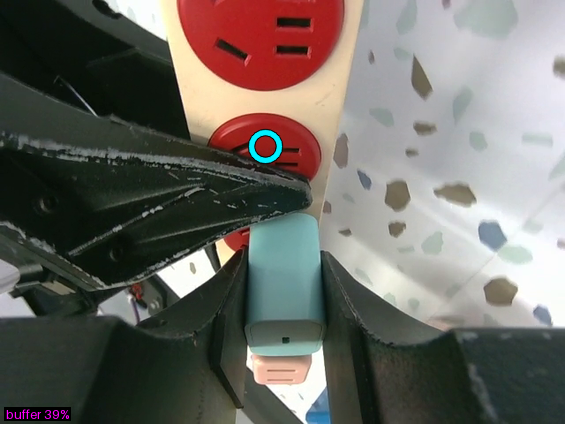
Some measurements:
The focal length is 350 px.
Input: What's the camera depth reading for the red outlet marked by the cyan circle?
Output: 10.6 cm
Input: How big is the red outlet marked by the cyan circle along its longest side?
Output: 3.1 cm
